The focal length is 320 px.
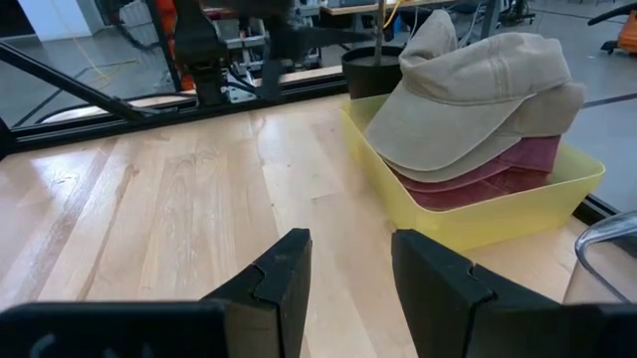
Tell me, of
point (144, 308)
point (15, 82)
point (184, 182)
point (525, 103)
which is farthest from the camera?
point (15, 82)

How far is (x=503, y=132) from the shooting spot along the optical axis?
304mm

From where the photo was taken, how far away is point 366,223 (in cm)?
35.3

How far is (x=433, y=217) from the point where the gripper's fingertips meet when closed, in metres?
0.171

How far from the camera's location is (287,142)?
0.513 metres

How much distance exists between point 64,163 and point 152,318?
0.623 m

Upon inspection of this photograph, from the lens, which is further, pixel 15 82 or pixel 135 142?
pixel 15 82

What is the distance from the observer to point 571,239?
1.023 feet

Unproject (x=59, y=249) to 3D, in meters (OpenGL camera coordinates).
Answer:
(-0.291, -0.075, -0.356)

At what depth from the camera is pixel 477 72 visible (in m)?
0.303

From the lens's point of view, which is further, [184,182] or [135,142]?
[135,142]

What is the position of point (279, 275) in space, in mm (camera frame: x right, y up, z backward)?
(-9, -20, -69)

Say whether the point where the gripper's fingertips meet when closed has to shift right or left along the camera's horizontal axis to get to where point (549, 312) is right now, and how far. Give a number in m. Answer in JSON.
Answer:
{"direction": "right", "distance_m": 0.020}

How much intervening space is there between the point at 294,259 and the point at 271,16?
26.1 centimetres

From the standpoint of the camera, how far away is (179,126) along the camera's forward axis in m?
0.595

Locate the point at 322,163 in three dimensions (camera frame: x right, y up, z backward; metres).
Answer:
(0.003, 0.025, -0.456)

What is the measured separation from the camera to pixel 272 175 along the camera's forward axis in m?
0.443

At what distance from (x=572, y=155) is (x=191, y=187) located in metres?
0.444

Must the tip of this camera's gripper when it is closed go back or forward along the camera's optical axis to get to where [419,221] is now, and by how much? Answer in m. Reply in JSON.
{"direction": "forward", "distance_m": 0.173}

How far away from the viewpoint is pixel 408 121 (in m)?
0.349

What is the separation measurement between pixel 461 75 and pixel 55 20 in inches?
216.18

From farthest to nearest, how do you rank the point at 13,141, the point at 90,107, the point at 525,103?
the point at 90,107, the point at 13,141, the point at 525,103

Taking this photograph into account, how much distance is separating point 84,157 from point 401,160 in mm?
514

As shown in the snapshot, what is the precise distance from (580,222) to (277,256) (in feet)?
1.228

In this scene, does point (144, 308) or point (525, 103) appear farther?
point (525, 103)

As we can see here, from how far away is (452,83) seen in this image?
314 mm

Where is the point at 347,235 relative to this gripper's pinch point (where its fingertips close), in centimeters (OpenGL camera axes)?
(1.8, -3.8, -23.2)
